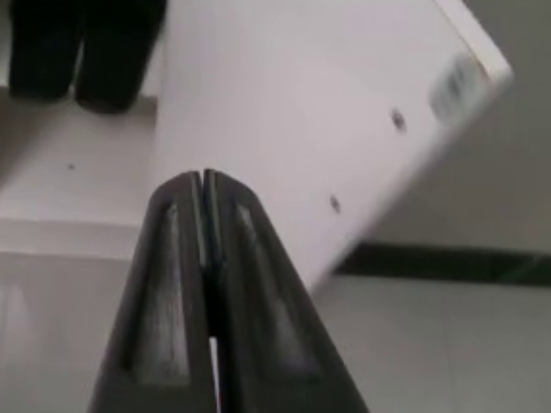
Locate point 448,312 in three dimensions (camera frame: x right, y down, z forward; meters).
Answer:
(0.291, 0.184, 1.151)

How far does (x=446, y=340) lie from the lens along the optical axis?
112.9 centimetres

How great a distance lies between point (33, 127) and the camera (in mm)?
941

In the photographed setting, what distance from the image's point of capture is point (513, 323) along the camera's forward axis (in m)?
1.168

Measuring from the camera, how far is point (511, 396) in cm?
110.9

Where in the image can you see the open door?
(304, 56)

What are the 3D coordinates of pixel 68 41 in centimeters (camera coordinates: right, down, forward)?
(-24.9, -20.0, 72.3)

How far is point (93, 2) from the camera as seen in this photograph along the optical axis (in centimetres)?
71.4

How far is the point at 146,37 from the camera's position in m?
0.714

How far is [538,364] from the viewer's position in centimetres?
114.7

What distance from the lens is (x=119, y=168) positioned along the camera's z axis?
0.932m
